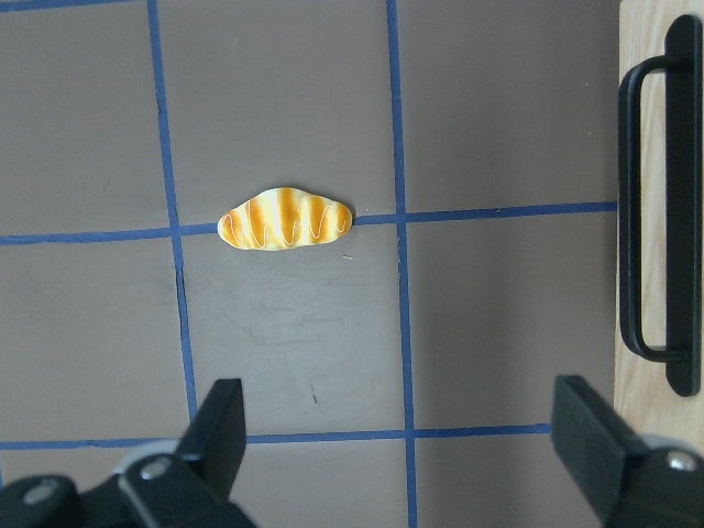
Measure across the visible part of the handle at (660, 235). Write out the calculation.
True size ≈ 18.1 cm
Edge pixels: (660, 56), (660, 361)
Apparent size = 361 - 56 = 305 px
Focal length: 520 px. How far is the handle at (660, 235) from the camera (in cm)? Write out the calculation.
Depth = focal length × true size / apparent size = 520 × 18.1 / 305 = 30.9 cm
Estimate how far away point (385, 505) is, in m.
0.582
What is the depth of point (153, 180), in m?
0.538
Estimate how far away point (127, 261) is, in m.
0.551
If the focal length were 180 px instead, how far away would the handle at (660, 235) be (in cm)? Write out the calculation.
Depth = focal length × true size / apparent size = 180 × 18.1 / 305 = 10.7 cm
